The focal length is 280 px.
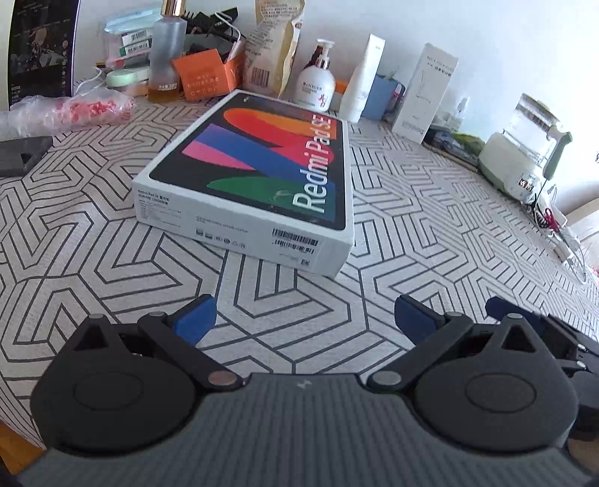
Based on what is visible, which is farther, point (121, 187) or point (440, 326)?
point (121, 187)

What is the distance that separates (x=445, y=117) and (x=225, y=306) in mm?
688

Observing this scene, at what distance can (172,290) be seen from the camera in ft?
0.575

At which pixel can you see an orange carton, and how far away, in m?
(210, 75), 0.381 m

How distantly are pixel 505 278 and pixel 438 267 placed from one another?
0.126m

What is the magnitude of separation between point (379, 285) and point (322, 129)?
0.206 meters

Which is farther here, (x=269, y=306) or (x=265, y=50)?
(x=265, y=50)

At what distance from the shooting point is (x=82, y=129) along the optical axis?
11.21 inches

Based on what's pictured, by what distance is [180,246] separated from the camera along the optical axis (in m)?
0.204

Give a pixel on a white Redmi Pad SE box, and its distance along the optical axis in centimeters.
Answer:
(258, 176), 22.5 centimeters

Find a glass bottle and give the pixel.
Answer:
(169, 53)

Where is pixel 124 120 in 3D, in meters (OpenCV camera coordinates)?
(-0.254, -0.160, 0.317)

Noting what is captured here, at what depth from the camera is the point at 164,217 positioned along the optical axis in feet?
0.650

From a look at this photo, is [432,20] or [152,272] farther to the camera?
[432,20]

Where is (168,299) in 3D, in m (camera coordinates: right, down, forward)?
(-0.091, 0.046, 0.170)

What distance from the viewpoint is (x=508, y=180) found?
1.585ft

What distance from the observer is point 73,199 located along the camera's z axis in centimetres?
19.9

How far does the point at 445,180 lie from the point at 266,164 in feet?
1.156

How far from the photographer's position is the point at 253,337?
0.555 feet

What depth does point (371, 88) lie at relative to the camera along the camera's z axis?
0.491 metres
